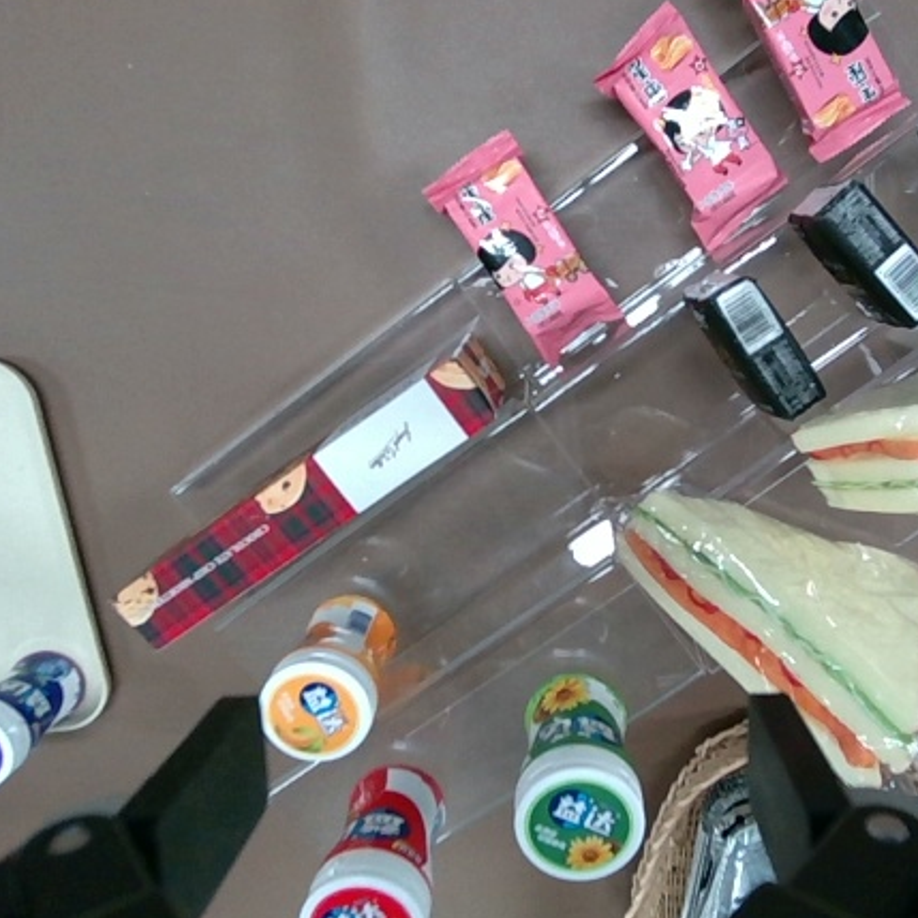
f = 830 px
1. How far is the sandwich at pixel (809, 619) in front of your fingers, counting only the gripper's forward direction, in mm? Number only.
178
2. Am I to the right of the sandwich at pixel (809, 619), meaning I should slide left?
No
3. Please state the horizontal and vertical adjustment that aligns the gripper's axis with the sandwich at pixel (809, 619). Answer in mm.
109 right, then 52 down
